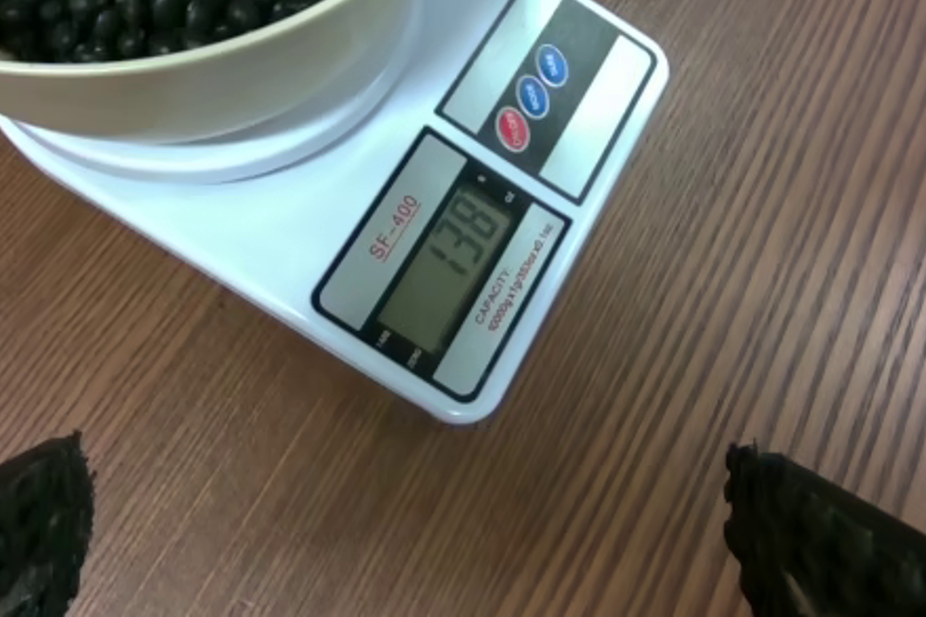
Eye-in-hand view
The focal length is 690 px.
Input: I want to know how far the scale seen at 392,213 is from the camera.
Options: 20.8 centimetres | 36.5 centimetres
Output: 20.8 centimetres
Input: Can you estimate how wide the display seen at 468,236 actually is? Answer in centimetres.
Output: 2.0 centimetres
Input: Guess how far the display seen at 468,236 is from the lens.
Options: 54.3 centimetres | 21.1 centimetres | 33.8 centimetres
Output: 21.1 centimetres
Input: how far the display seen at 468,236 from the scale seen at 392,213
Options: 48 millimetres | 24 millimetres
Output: 24 millimetres
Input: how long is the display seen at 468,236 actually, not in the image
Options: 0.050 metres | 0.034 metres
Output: 0.050 metres
